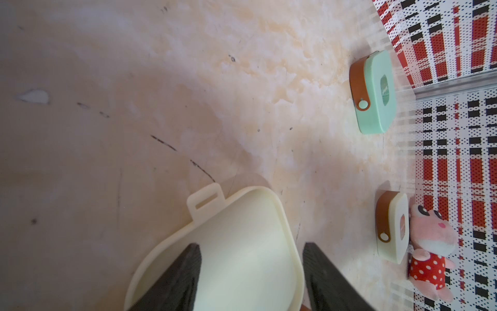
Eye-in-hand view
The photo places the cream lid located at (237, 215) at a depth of 4.8 inches.
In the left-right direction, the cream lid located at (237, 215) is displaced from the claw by 0.4 inches to the left.
